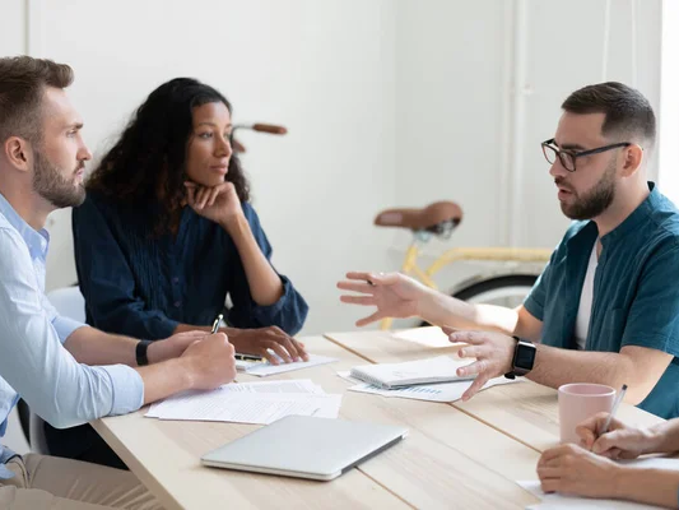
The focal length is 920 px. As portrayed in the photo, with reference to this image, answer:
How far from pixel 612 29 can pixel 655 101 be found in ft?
1.41

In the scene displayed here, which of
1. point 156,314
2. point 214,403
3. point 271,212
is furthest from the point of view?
point 271,212

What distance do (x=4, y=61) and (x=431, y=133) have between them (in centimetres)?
254

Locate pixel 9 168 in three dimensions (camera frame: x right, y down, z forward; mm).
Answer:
(-654, -170, 1813)

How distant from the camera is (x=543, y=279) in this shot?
2.33 metres

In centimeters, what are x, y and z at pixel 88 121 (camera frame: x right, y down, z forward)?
(-95, -50, 347)

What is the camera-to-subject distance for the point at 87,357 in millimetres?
2045

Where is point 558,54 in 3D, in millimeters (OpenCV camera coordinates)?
(826, -757, 3458)

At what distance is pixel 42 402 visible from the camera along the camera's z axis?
1.59 metres

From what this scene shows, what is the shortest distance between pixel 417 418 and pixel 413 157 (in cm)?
275

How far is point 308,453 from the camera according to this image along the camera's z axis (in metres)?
1.37

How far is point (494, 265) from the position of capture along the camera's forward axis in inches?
149

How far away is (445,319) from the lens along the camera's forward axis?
90.7 inches

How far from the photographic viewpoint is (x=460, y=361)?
6.61 ft

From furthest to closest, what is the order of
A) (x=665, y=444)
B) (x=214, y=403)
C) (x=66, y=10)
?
(x=66, y=10) > (x=214, y=403) > (x=665, y=444)

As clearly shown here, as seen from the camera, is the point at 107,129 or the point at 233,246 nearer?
the point at 233,246

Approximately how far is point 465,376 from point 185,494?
70 cm

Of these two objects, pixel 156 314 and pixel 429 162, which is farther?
pixel 429 162

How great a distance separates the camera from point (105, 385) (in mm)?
1630

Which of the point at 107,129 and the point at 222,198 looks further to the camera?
the point at 107,129

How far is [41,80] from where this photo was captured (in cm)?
184

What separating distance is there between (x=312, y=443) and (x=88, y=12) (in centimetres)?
253

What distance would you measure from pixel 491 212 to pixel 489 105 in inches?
17.5
